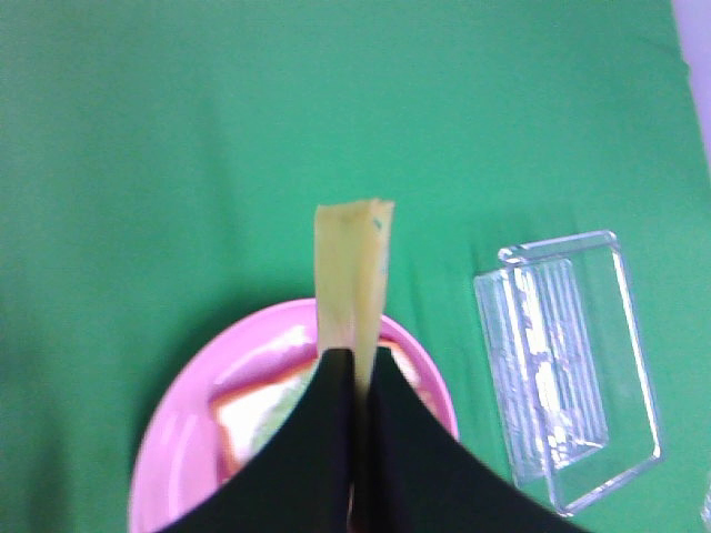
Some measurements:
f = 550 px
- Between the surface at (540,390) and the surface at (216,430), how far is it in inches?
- 11.0 inches.
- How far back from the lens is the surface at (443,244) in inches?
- 17.1 inches.
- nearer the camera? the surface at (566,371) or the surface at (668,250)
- The surface at (566,371).
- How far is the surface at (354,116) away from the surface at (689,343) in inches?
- 17.5 inches.
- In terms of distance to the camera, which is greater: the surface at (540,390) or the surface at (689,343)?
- The surface at (689,343).
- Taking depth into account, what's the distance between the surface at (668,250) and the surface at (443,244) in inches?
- 12.0 inches.
